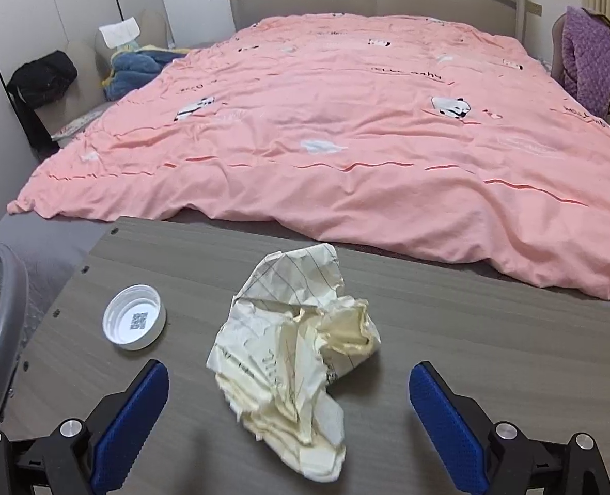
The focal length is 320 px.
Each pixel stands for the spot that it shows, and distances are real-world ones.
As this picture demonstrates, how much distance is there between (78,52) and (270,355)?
1.90 metres

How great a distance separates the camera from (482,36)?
3.948 ft

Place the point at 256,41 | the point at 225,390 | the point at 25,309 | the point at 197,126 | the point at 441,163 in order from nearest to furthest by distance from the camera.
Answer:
1. the point at 225,390
2. the point at 25,309
3. the point at 441,163
4. the point at 197,126
5. the point at 256,41

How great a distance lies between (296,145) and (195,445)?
0.44m

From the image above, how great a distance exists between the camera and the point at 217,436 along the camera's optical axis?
12.2 centimetres

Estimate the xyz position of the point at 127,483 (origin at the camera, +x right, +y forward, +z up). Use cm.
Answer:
(-8.5, 10.3, -11.2)

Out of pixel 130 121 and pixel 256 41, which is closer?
pixel 130 121

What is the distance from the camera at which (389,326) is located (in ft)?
0.51

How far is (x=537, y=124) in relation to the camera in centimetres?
51.0

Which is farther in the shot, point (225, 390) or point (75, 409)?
point (75, 409)

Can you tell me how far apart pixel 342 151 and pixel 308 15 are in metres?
1.68

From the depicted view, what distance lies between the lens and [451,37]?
3.911 ft

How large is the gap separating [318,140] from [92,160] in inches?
20.26

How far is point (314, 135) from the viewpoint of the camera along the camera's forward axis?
0.51 metres

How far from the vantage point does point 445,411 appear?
0.08 m

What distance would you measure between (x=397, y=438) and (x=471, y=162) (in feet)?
1.33

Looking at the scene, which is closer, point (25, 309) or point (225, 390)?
point (225, 390)

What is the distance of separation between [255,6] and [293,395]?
2290mm

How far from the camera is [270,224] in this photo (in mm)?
391

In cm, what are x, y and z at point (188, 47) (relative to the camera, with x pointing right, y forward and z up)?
(-89.4, 204.7, 162.2)

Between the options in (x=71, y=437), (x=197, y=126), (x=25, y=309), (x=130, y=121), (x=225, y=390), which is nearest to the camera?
(x=71, y=437)

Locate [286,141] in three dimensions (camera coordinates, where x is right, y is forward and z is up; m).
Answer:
(-0.028, 0.488, 0.170)

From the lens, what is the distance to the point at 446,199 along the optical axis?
343 millimetres
